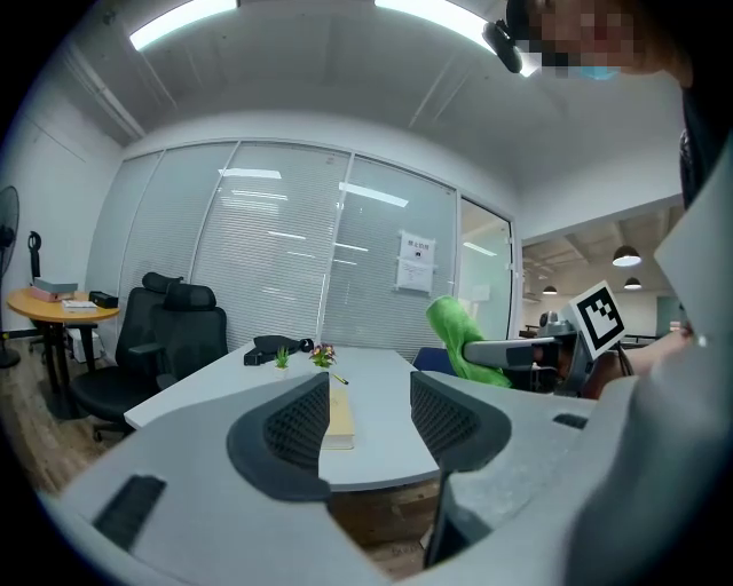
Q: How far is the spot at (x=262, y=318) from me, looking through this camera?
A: roughly 110.4 cm
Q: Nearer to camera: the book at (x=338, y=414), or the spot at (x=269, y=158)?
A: the book at (x=338, y=414)
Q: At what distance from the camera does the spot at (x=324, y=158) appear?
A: roughly 125.8 cm
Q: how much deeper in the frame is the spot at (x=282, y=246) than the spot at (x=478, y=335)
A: roughly 97.5 cm
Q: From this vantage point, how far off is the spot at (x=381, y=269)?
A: roughly 132.8 cm
